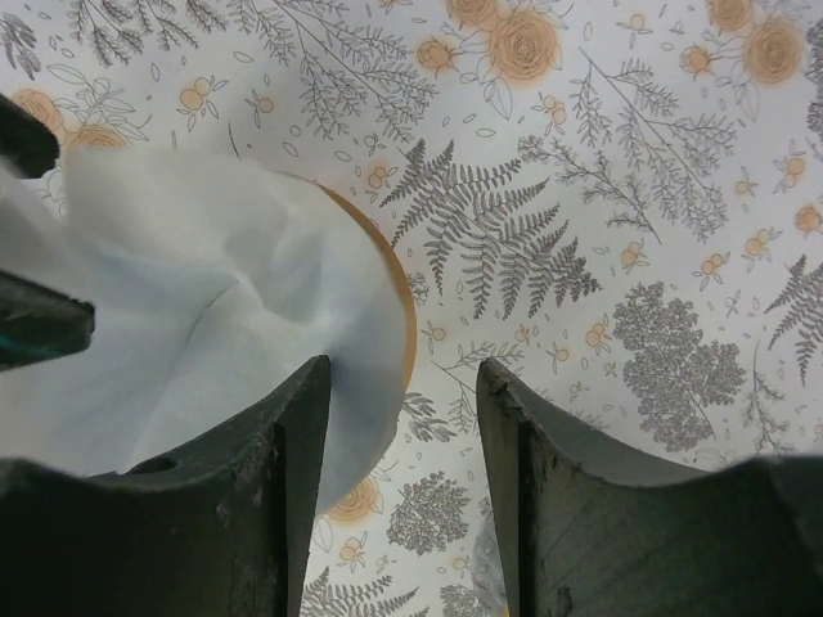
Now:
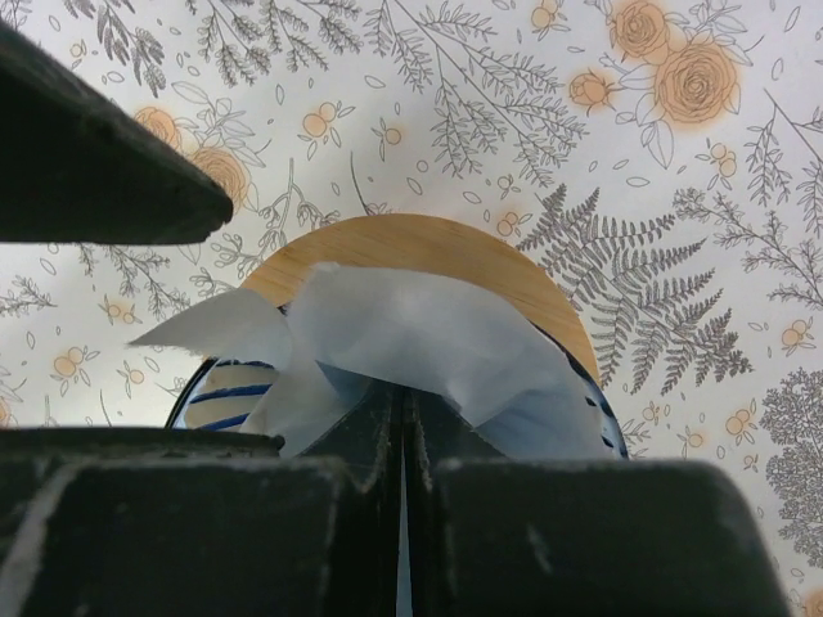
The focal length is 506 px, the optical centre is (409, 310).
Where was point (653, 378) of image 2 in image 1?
[520, 303]
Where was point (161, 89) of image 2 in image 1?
[36, 71]
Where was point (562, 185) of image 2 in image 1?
[421, 140]
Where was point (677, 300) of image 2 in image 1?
[531, 233]
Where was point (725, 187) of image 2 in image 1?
[559, 132]
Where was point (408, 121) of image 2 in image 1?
[278, 91]
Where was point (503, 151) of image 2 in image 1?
[366, 112]
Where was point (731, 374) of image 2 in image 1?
[584, 294]
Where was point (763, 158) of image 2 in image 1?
[586, 106]
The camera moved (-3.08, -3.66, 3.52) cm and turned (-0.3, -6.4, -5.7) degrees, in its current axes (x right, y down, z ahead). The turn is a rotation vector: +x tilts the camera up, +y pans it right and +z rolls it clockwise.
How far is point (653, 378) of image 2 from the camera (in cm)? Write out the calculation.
Match in image 1: (520, 303)
Lens distortion: small
With the camera's turn undone = (520, 303) rotated by (0.3, 6.4, 5.7) degrees = (581, 314)
Parallax in x = 581 - 653 = -72 px
Pixels from centre = 581 - 409 = 172 px
Depth = (focal length * move right - pixels from centre * move ahead) / parallax = (506 * (-3.08) - 172 * 3.52) / (-72) = (-1558.48 - 605.44) / (-72) = -2163.92 / (-72) = 30.1 cm
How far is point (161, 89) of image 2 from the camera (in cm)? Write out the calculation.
Match in image 1: (36, 71)
Lens distortion: small
With the camera's turn undone = (36, 71) rotated by (0.3, 6.4, 5.7) degrees = (139, 53)
Parallax in y = 53 - 89 = -36 px
Pixels from centre = 53 - 310 = -257 px
Depth = (focal length * move down - pixels from centre * move ahead) / parallax = (506 * (-3.66) - (-257) * 3.52) / (-36) = (-1851.96 - (-904.64)) / (-36) = -947.32 / (-36) = 26.3 cm
